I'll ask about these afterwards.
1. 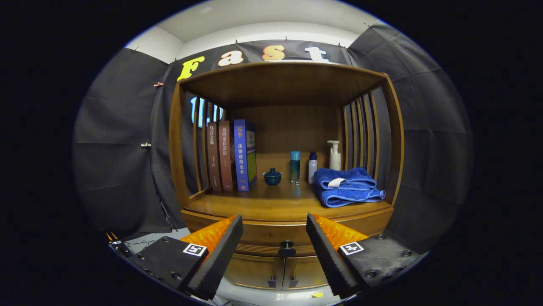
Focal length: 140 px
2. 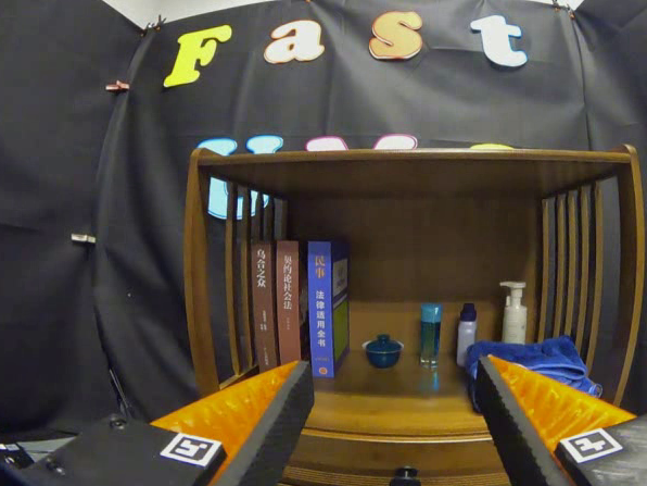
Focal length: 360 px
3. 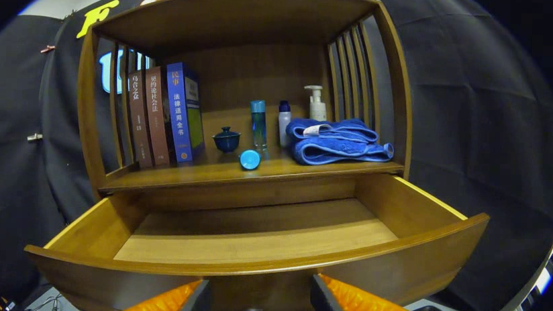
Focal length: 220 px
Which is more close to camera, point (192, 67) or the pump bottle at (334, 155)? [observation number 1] pump bottle at (334, 155)
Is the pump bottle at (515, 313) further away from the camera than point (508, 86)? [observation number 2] no
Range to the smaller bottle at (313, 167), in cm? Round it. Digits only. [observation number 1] 51
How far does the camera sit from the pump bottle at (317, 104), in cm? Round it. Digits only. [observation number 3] 59
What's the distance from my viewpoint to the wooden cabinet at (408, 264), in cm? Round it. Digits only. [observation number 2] 80
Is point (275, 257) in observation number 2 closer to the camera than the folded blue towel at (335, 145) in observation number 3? no
